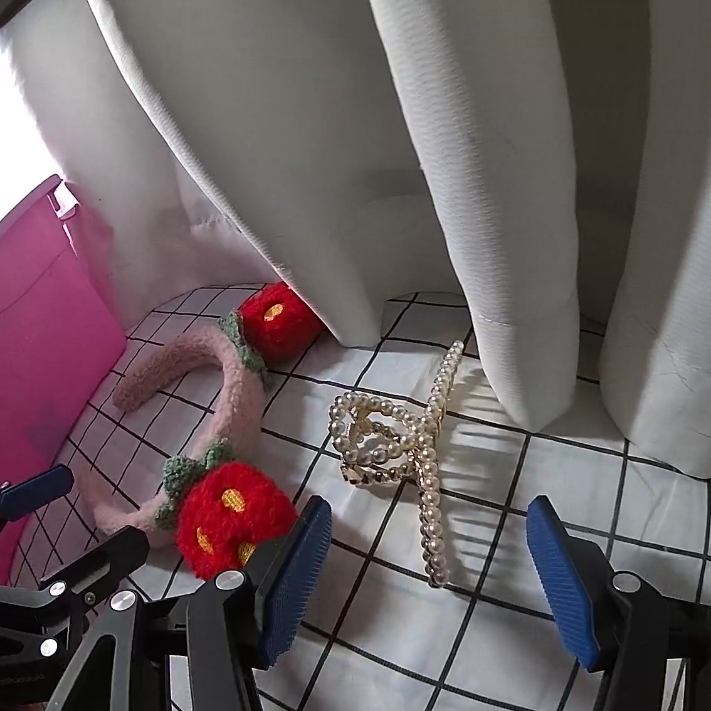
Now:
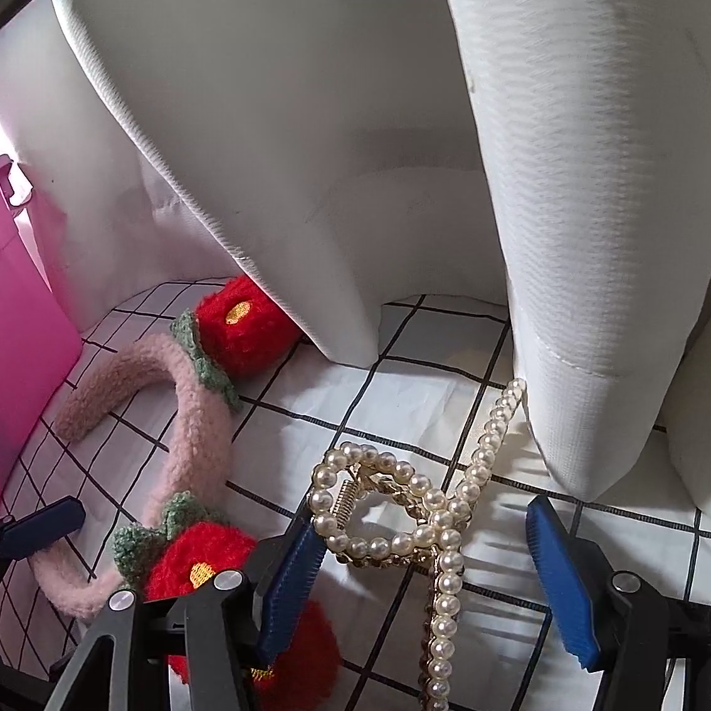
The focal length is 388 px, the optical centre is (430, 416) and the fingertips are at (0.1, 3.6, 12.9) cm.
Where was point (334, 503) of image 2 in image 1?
[347, 436]
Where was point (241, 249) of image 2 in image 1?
[281, 261]
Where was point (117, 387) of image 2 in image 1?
[171, 368]
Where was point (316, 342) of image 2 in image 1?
[332, 330]
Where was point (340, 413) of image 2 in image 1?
[353, 379]
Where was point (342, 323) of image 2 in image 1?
[352, 315]
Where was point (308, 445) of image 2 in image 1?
[323, 409]
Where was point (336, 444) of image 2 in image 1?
[346, 395]
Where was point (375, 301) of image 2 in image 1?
[379, 298]
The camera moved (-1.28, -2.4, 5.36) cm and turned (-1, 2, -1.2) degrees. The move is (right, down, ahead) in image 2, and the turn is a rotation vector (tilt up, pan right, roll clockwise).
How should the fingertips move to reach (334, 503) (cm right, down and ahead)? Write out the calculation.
Match in image 1: (347, 436)
Lens distortion: small
Without the rotation = (347, 436) rotated by (1, -2, 1.2) degrees = (332, 427)
Shift in y = 427 - 503 = -76 px
Pixels from centre = 427 - 416 = 11 px
Depth = (focal length * move down - pixels from centre * move ahead) / shift = (388 * (-2.4) - 11 * 5.36) / (-76) = (-931.2 - 58.96) / (-76) = -990.16 / (-76) = 13.0 cm
Right of the camera = (x - centre x) * depth / focal length = (334 - 430) * 13.0 / 388 = -3.2 cm
Down from the camera = (y - centre y) * depth / focal length = (503 - 416) * 13.0 / 388 = 2.9 cm
Offset = (right, down, depth) - fingertips = (-3.2, 2.9, 13.0) - (0.1, 3.6, 12.9) = (-3.3, -0.7, 0.1) cm
Between the fingers? maybe
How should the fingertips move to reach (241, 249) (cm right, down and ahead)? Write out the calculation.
Match in image 1: (281, 261)
Lens distortion: too large to triangulate
Estimated depth: about 11.1 cm
Right of the camera: about -6.4 cm
Down from the camera: about -5.7 cm
Offset = (right, down, depth) - fingertips = (-6.4, -5.7, 11.1) - (0.1, 3.6, 12.9) = (-6.5, -9.3, -1.8) cm
Between the fingers? no
